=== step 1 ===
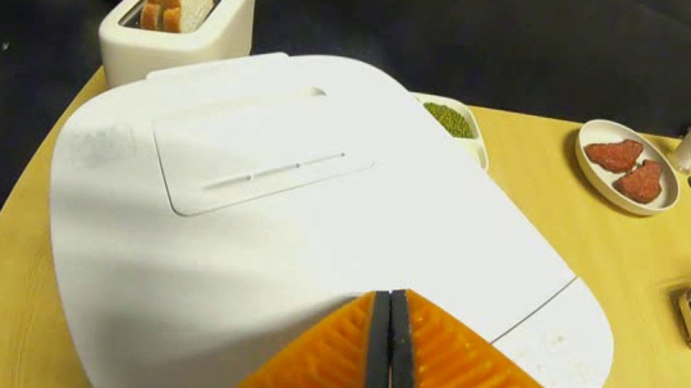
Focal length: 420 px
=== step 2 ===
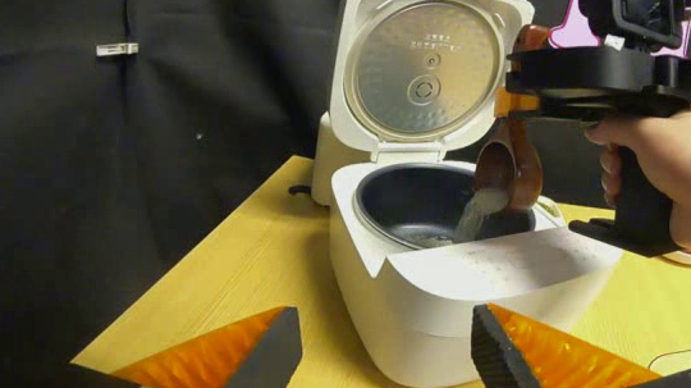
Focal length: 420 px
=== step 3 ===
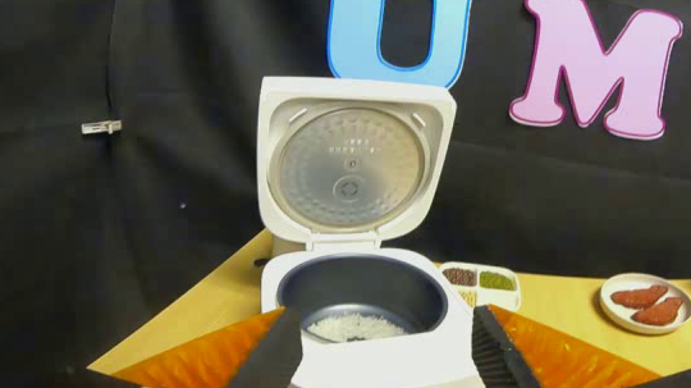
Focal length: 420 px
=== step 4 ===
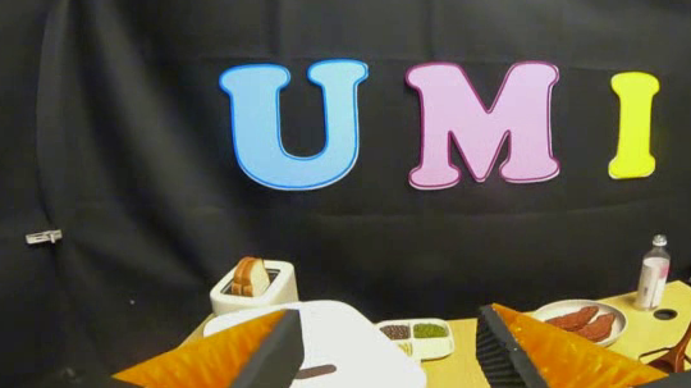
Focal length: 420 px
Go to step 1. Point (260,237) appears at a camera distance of 7 inches.
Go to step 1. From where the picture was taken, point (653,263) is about 16 inches away.
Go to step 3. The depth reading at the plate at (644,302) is 24 inches.
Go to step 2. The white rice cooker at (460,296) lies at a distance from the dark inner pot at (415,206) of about 11 inches.
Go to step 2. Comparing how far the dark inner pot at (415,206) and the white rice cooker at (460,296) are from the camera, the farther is the dark inner pot.
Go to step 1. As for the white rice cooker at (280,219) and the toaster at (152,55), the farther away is the toaster.
